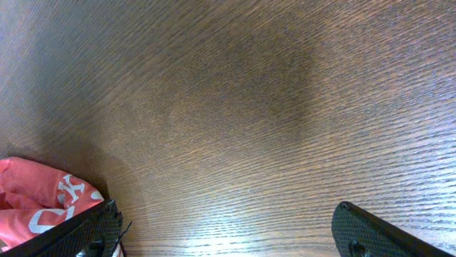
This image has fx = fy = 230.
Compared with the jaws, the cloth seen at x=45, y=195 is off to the left.
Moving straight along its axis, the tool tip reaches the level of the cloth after 147 mm.
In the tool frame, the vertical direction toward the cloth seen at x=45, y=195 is down.
